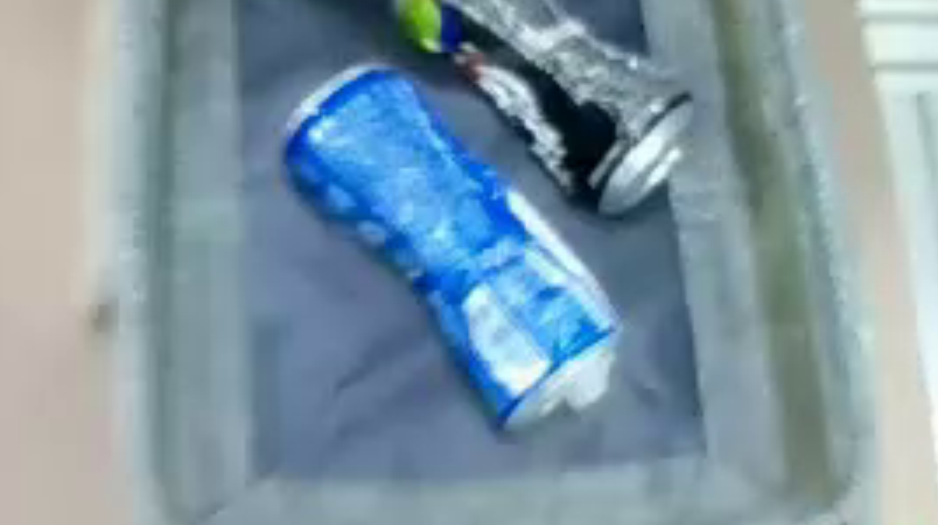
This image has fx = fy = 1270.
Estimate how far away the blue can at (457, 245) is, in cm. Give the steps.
Actual size ≈ 14.0 cm
Edge pixels: (320, 85), (591, 402)
Size in pixels = √((591 − 320)² + (402 − 85)²) = 417 px
Distance from the camera = focal length × actual size ÷ size in pixels = 1270 × 14.0 ÷ 417 = 42.6 cm
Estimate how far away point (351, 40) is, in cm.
48.2
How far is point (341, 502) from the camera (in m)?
0.426
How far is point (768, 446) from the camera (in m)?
0.435
